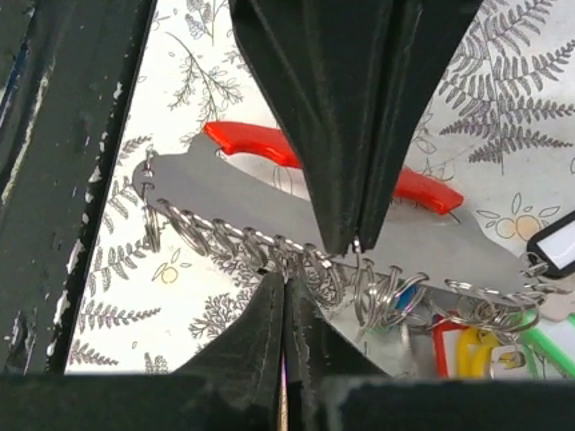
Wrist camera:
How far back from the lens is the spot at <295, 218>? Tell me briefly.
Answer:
Roughly 17.3 cm from the viewpoint.
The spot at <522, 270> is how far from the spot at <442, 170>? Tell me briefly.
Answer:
About 6.9 cm apart.
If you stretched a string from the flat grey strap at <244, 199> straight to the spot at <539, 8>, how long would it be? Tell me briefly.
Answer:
Somewhere around 20.9 cm.
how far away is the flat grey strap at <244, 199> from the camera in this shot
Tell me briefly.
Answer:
Looks like 17.2 cm.
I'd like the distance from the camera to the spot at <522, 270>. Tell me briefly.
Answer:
Roughly 19.1 cm.
